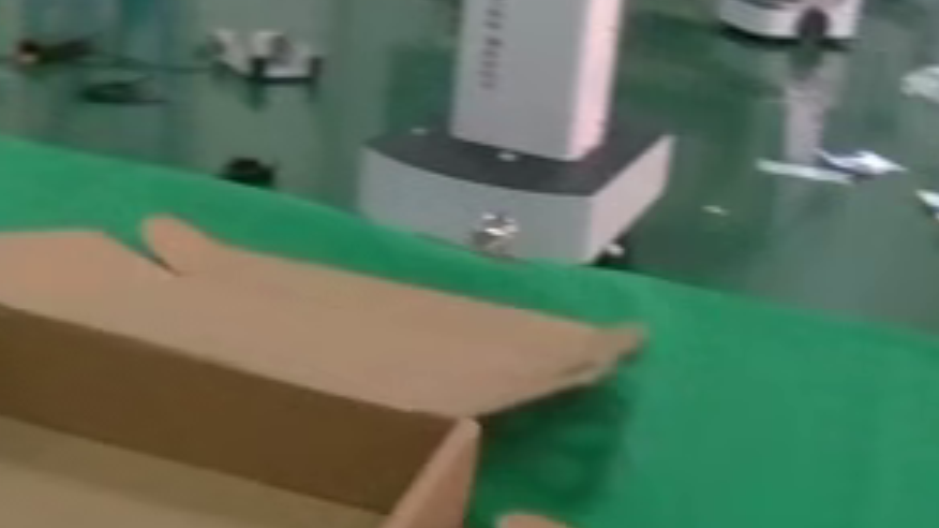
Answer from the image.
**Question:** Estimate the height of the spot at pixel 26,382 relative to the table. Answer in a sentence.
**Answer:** Its height is 19 millimetres.

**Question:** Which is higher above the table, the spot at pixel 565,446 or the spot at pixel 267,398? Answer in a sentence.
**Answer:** The spot at pixel 267,398 is higher.

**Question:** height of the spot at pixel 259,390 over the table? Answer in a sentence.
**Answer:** Its height is 42 millimetres.

